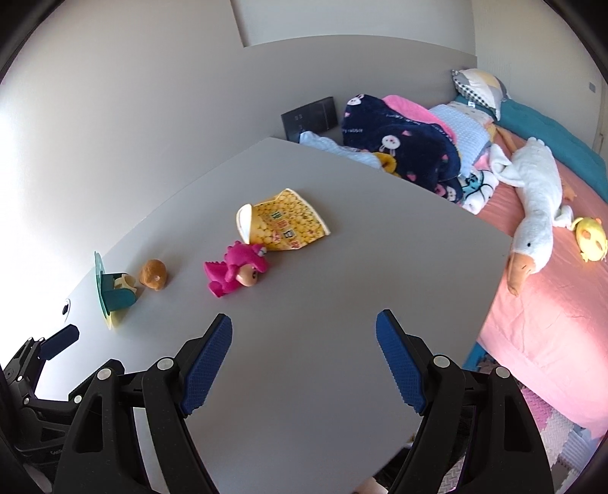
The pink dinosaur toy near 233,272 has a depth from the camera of 0.203 meters.
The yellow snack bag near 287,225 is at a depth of 0.256 meters.
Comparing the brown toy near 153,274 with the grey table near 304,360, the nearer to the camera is the grey table.
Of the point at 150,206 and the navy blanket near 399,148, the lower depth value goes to the point at 150,206.
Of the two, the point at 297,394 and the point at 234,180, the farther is the point at 234,180.
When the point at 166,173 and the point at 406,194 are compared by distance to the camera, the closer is the point at 406,194.
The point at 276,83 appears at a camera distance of 0.396 meters.
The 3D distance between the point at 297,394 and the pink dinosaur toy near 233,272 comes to 0.119 meters.
